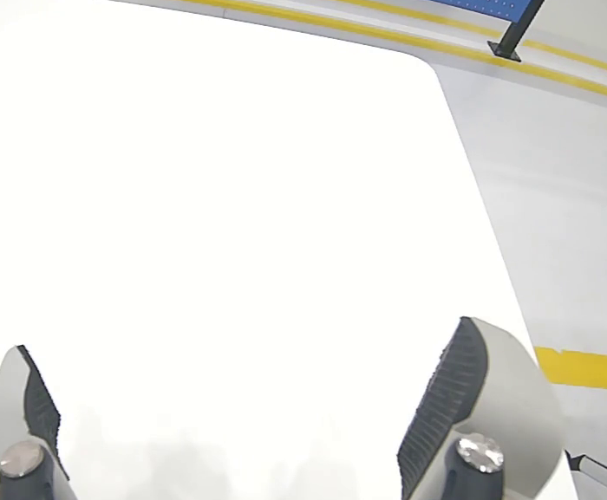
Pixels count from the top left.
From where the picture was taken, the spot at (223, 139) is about 12.1in away.
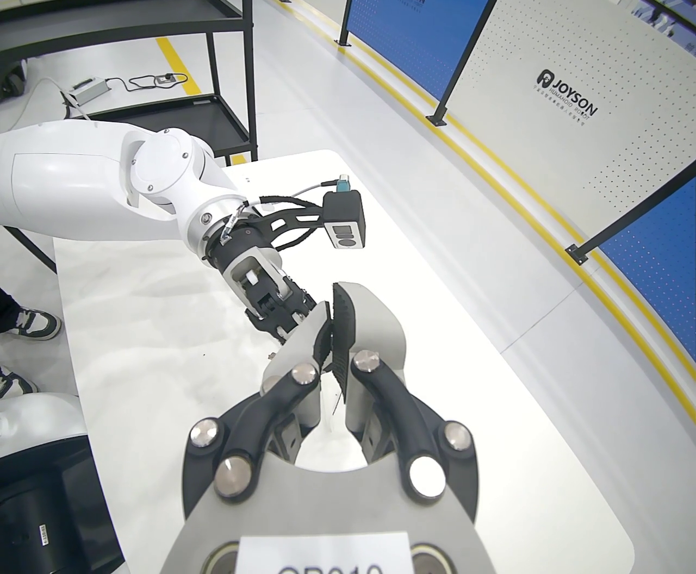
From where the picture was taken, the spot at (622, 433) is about 44.9in away.
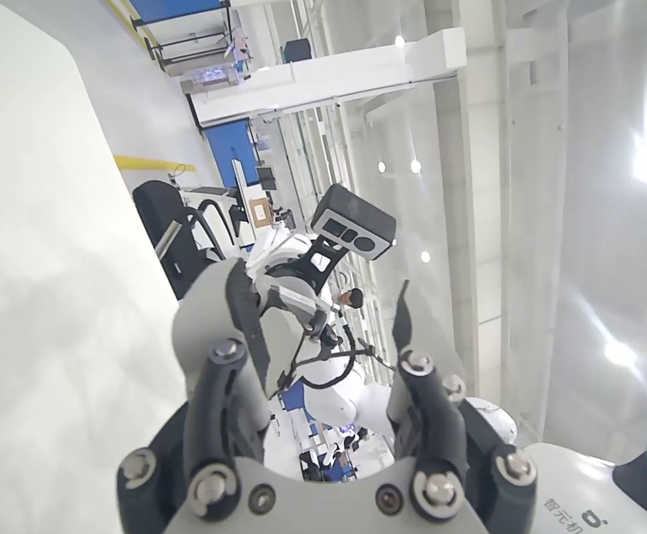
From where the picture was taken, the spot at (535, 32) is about 113.9in away.
